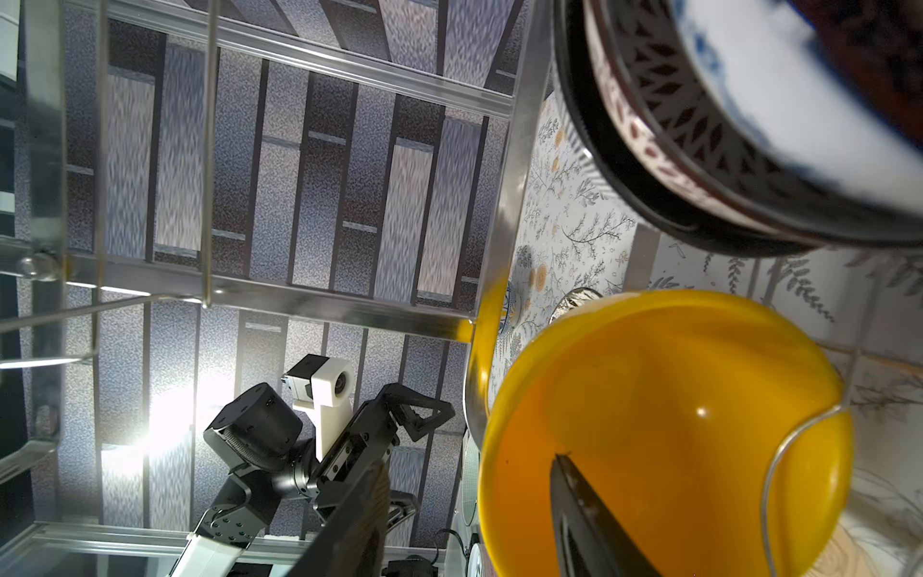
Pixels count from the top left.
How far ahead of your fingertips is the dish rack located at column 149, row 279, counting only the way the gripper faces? 0.067 m
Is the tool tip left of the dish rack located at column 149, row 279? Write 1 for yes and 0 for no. 0
